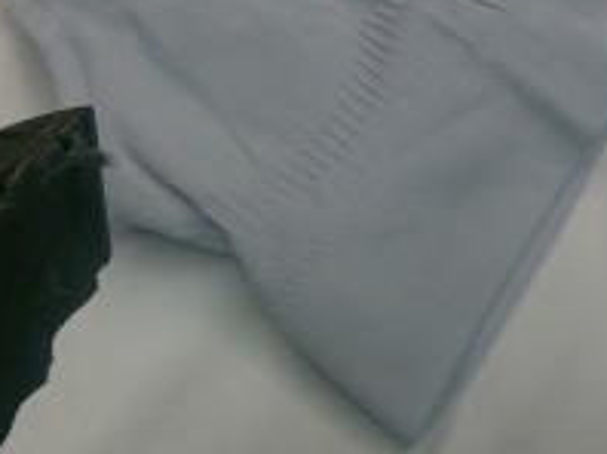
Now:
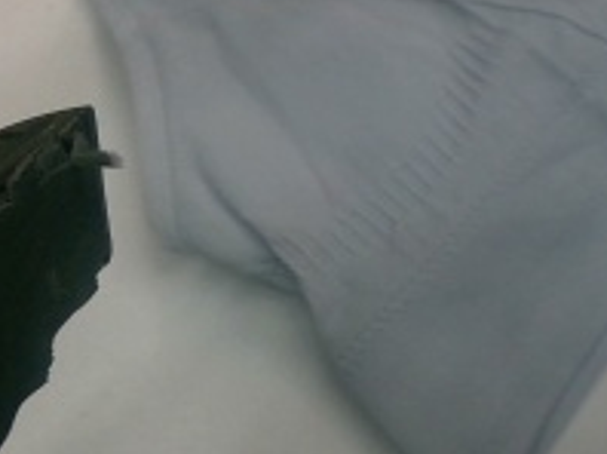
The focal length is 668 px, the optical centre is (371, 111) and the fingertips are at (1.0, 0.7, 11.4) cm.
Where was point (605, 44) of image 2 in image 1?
[498, 12]
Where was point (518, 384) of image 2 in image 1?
[441, 311]
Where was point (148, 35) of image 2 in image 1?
[71, 37]
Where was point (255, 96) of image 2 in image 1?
[179, 82]
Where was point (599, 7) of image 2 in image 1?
out of view
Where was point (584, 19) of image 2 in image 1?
out of view
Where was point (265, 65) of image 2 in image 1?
[186, 55]
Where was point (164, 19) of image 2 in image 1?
[86, 23]
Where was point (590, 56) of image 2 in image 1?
[484, 22]
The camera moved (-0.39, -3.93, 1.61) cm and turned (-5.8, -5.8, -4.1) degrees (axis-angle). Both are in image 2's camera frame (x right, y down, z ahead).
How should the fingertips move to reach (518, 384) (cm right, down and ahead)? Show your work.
Same point in image 1: (441, 311)
Lens distortion: small
With the camera's turn undone = (441, 311) rotated by (5.8, 5.8, 4.1) degrees = (496, 248)
Parallax in y = 248 - 384 = -136 px
Pixels from centre = 248 - 111 = 137 px
Depth = (focal length * move down - pixels from centre * move ahead) / parallax = (668 * (-3.93) - 137 * 1.61) / (-136) = (-2625.24 - 220.57) / (-136) = -2845.81 / (-136) = 20.9 cm
Right of the camera = (x - centre x) * depth / focal length = (518 - 371) * 20.9 / 668 = 4.6 cm
Down from the camera = (y - centre y) * depth / focal length = (384 - 111) * 20.9 / 668 = 8.5 cm
Offset = (right, down, depth) - fingertips = (4.6, 8.5, 20.9) - (1.0, 0.7, 11.4) = (3.6, 7.8, 9.5) cm
Between the fingers? no
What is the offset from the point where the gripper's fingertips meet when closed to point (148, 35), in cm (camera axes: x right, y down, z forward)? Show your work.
Same point in image 1: (71, 37)
Lens distortion: small
With the camera's turn undone = (71, 37) rotated by (5.8, 5.8, 4.1) degrees = (153, -47)
Parallax in y = -47 - 35 = -82 px
Pixels from centre = -47 - 111 = -158 px
Depth = (focal length * move down - pixels from centre * move ahead) / parallax = (668 * (-3.93) - (-158) * 1.61) / (-82) = (-2625.24 - (-254.38)) / (-82) = -2370.86 / (-82) = 28.9 cm
Right of the camera = (x - centre x) * depth / focal length = (148 - 371) * 28.9 / 668 = -9.6 cm
Down from the camera = (y - centre y) * depth / focal length = (35 - 111) * 28.9 / 668 = -3.3 cm
Offset = (right, down, depth) - fingertips = (-9.6, -3.3, 28.9) - (1.0, 0.7, 11.4) = (-10.6, -4.0, 17.5) cm
Between the fingers? no
